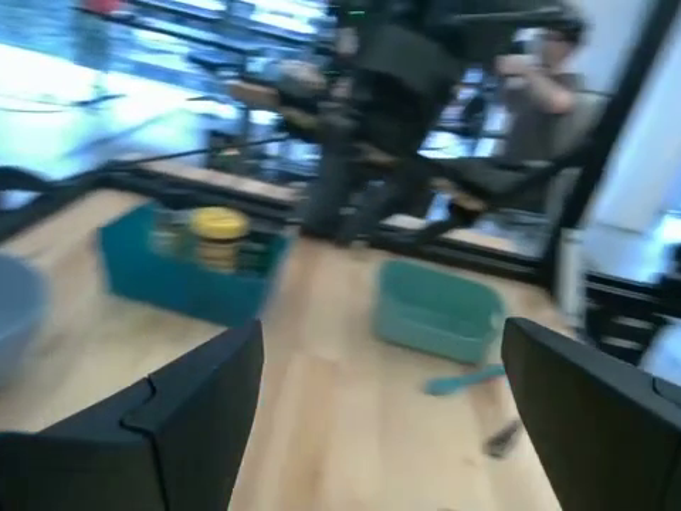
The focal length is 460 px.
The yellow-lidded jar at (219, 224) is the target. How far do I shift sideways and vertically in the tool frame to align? left 5.4 inches and down 2.5 inches
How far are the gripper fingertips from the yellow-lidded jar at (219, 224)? 14.3 inches
